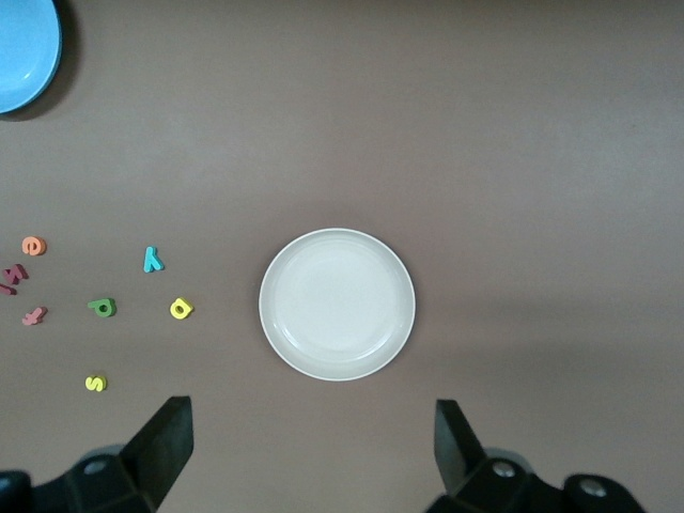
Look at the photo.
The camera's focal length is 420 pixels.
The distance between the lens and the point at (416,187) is 0.528 m.
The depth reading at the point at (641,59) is 0.499 m.
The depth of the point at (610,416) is 0.553 m.
